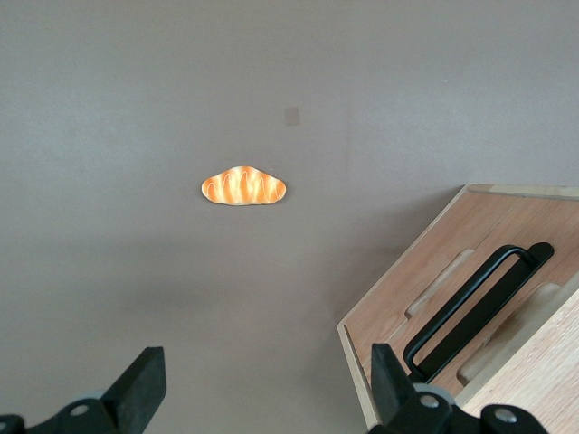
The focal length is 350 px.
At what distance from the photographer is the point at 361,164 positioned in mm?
584

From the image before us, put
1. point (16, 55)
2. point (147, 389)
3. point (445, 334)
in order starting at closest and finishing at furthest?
point (147, 389) < point (445, 334) < point (16, 55)

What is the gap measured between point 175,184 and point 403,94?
1.327 ft

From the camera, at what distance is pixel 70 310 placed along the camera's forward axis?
0.609 metres

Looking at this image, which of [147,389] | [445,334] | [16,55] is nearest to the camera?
[147,389]

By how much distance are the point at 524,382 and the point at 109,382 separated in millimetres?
642

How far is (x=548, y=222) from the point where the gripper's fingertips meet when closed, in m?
0.353

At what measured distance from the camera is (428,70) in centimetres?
56.6

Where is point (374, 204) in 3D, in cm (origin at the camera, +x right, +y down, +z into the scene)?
(13.9, -2.9, 59.4)

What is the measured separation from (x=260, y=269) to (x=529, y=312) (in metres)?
0.398

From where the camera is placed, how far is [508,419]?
0.092 m

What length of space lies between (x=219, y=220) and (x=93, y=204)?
0.694 ft

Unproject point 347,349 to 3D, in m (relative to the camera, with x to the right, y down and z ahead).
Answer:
(0.084, 0.192, 0.527)

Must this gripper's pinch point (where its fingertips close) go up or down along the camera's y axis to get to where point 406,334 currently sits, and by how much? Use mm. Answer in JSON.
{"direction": "down", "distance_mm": 87}

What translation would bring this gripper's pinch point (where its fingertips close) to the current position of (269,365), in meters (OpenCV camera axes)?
(-0.029, 0.206, 0.466)

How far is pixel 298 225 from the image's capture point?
1.955 feet

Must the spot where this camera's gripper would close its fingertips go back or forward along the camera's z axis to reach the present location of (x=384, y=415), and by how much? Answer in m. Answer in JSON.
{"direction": "back", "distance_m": 0.039}

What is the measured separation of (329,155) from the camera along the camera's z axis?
58.1 cm

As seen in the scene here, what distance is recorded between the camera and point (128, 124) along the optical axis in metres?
0.568

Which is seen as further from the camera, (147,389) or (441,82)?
(441,82)

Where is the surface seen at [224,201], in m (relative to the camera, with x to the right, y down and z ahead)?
(-0.107, -0.034, 0.560)

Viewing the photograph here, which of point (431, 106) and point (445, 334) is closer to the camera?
point (445, 334)

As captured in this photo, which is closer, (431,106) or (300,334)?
(431,106)

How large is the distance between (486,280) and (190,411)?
1.817 ft

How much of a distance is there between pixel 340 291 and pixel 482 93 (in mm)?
405

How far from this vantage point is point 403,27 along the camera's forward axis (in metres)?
0.557

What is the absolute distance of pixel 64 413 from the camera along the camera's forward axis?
10.0 cm
